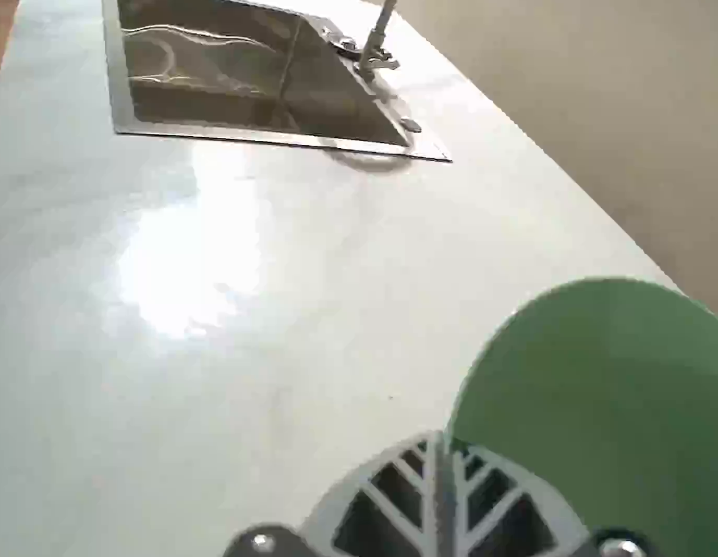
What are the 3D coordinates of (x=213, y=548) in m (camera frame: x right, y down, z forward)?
(-0.085, 0.150, 0.279)

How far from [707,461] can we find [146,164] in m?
0.524

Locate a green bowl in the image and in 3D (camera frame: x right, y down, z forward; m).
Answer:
[637, 440], at (0.094, 0.056, 0.158)

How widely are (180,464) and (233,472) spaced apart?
32mm

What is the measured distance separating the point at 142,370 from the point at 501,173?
0.614m

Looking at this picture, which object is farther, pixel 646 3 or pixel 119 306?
pixel 646 3

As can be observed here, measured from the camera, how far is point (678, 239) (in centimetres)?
93.9

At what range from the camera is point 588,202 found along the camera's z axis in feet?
2.692

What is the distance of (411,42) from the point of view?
1.154 meters

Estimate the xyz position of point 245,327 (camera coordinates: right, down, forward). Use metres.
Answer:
(-0.089, 0.037, 0.406)

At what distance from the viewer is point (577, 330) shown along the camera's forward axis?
0.152m

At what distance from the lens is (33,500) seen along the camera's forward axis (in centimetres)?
26.9

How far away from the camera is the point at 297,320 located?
42.7 cm

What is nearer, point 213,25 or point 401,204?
point 401,204

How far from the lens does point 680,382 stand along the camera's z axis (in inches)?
5.93

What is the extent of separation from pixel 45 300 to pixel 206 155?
0.249 meters

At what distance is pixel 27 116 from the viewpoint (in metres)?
0.516

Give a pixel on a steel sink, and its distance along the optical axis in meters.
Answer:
[239,64], 0.767 meters

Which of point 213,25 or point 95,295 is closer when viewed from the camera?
point 95,295
